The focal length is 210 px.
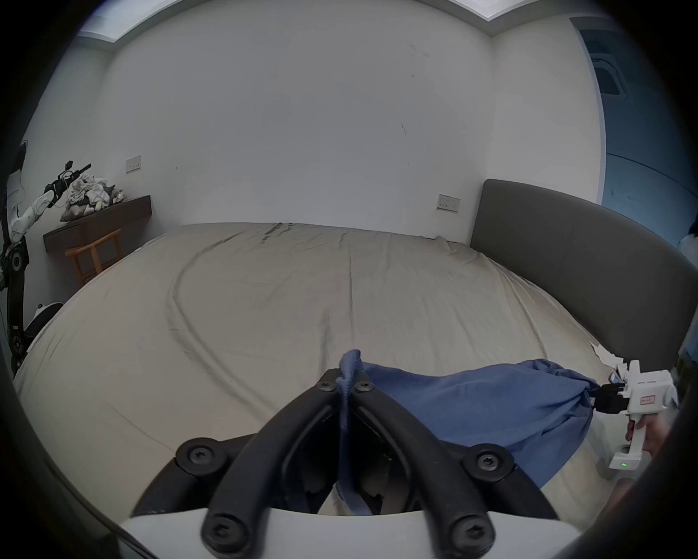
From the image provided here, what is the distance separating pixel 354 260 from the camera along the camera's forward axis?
2.477 feet

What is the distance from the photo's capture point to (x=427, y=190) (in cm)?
114.4

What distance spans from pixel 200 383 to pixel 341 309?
13.11 inches

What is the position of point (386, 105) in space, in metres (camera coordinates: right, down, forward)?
(0.208, -0.977, 0.873)

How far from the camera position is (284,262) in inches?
26.33

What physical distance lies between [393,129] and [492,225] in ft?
2.739

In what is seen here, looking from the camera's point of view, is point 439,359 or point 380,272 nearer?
point 439,359

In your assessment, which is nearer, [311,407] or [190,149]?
[311,407]

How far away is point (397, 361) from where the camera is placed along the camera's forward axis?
355 millimetres

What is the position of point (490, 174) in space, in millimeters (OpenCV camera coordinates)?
(990, -745, 1112)

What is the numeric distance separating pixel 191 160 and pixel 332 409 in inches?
55.85

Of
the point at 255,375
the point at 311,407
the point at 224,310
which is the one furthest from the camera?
the point at 224,310

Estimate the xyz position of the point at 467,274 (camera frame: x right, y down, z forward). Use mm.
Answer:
(501, -25, 786)

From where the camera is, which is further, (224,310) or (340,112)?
(340,112)

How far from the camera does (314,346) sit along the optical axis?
0.365 m

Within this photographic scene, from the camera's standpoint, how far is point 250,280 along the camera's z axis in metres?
0.544

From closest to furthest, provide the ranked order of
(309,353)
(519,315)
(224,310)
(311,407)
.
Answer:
(311,407) → (309,353) → (224,310) → (519,315)

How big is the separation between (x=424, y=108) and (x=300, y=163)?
807 mm

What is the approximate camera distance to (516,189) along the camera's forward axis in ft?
2.782

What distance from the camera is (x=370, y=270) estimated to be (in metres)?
0.691

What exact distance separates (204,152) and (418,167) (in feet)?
4.145

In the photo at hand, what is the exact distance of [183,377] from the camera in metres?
0.243

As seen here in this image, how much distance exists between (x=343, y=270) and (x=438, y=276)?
14.03 inches
